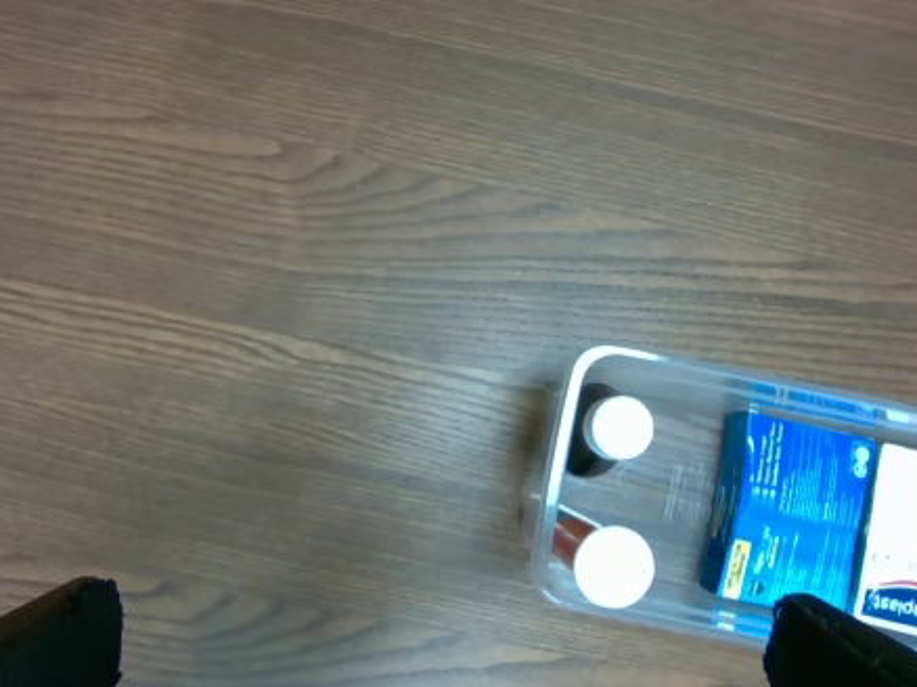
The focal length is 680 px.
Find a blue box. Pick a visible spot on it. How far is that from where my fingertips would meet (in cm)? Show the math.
Where the fingertips would meet: pixel (436, 619), depth ≈ 9.5 cm
Blue box: pixel (796, 470), depth ≈ 40.7 cm
Ahead = object depth − fingertip depth = 40.7 − 9.5 = 31.2 cm
Right of the fingertips ≈ 21.4 cm
Down from the fingertips ≈ 2.1 cm
Distance = √(ahead² + right² + down²) = √(31.2² + 21.4² + 2.1²) = 37.9 cm
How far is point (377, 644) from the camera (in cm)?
41.5
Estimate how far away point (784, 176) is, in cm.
46.2
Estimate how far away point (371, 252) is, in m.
0.435
